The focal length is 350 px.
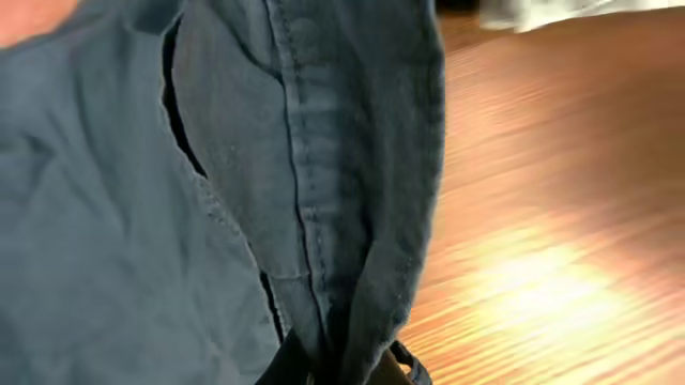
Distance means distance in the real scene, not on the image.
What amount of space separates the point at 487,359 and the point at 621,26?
29.7cm

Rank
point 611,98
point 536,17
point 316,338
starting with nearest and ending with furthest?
1. point 316,338
2. point 536,17
3. point 611,98

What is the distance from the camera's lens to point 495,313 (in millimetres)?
293

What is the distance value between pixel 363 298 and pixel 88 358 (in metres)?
0.265

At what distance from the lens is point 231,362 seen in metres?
0.263

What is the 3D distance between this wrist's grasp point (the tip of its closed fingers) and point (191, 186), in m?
0.173

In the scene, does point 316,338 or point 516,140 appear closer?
point 316,338

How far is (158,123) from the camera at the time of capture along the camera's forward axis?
22.8 centimetres

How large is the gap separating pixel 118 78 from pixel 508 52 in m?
0.282

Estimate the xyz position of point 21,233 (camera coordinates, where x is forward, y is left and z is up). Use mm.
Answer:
(237, 219, -29)

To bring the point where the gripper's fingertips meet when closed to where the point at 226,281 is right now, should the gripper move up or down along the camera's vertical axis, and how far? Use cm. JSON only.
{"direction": "down", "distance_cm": 3.0}

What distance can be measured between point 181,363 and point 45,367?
93mm

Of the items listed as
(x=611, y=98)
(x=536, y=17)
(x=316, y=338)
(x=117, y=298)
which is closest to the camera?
(x=316, y=338)

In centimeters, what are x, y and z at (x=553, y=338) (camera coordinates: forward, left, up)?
(30.4, -18.9, -13.0)

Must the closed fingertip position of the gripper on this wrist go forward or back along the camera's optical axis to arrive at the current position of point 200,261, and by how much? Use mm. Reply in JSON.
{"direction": "forward", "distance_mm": 150}

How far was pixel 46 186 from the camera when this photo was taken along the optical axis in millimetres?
237

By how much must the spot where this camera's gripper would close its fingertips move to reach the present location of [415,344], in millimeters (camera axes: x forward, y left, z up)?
(193, -64, -93)

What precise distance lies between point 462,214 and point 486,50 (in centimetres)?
12.8

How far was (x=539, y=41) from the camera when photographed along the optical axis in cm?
27.0

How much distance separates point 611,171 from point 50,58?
428 millimetres

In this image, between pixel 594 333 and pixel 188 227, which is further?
pixel 594 333

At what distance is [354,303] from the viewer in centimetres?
9.1

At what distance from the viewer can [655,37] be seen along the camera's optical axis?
282mm

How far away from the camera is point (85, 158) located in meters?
0.235

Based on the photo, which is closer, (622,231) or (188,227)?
(188,227)

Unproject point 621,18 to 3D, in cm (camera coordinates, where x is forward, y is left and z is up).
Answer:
(27.7, -22.7, 13.9)

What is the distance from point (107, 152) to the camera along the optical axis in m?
0.233
